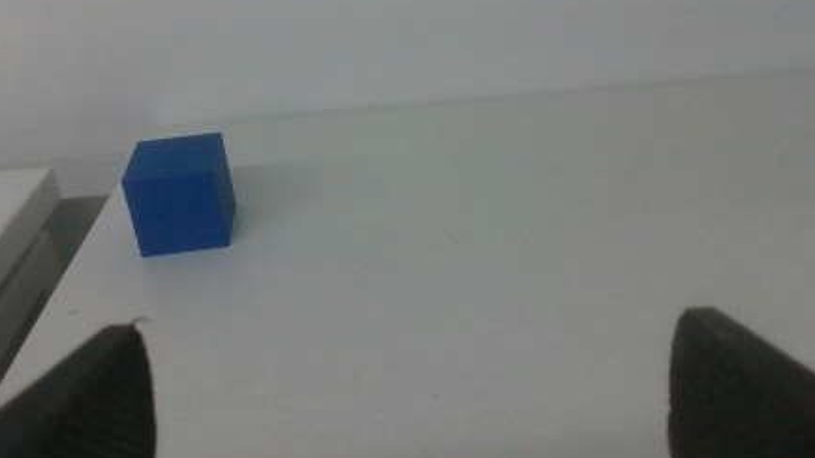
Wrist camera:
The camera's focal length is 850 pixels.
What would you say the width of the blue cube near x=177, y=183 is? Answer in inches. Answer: 2.3 in
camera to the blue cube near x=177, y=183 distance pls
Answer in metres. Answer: 0.464 m
